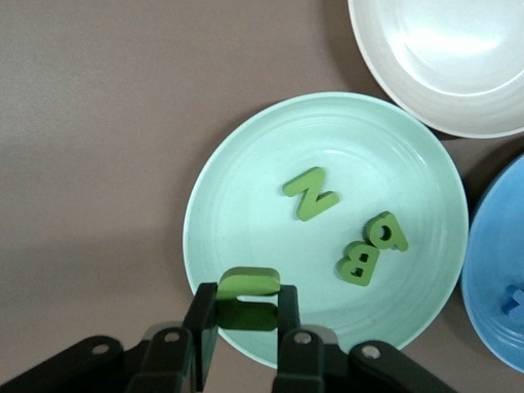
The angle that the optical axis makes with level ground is 77 degrees.
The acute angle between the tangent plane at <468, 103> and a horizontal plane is 15 degrees.
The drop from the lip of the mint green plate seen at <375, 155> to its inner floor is 0.9 in.
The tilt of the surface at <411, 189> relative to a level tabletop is 21 degrees.
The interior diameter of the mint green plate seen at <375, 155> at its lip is 7.2 in.
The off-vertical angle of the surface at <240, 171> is 71 degrees.
